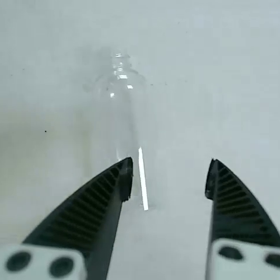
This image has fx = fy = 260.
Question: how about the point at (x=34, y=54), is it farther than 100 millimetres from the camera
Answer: Yes

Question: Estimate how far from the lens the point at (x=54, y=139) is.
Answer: Estimated at 19.2 centimetres.

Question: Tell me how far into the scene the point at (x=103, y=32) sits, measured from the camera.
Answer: Depth: 20.1 centimetres.

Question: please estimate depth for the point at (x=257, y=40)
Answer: I'd estimate 24.0 centimetres.

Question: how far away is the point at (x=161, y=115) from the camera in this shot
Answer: 21.3 centimetres.

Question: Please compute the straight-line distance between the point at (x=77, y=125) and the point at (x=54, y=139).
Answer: That's roughly 1.9 centimetres.

